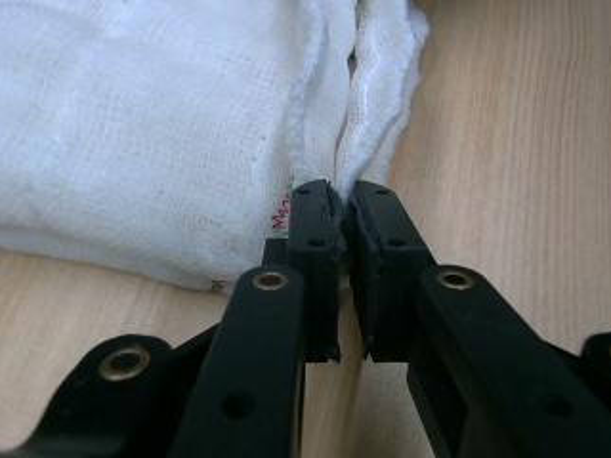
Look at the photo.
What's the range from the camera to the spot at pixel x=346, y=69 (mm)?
112 mm

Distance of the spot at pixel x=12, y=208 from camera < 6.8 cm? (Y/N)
N

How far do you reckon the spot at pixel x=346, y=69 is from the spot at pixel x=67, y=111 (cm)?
7.1 cm

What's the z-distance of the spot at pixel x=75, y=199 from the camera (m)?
0.105 m

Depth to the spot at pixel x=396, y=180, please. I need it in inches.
5.0 in

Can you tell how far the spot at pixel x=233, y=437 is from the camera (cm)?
4.6 cm

